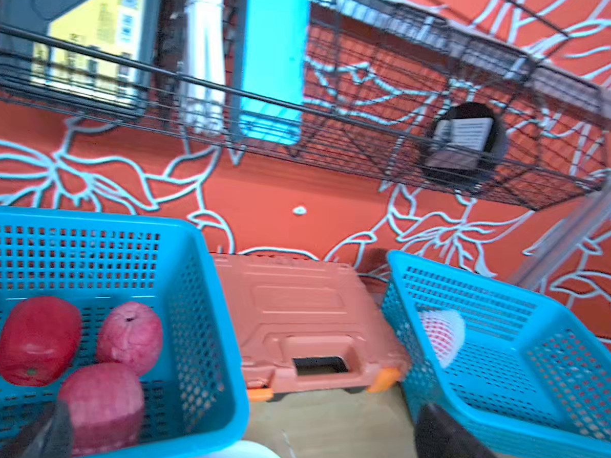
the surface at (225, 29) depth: 257 mm
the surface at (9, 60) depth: 174 mm
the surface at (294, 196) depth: 504 mm
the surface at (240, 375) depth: 302 mm
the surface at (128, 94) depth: 207 mm
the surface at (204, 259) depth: 392 mm
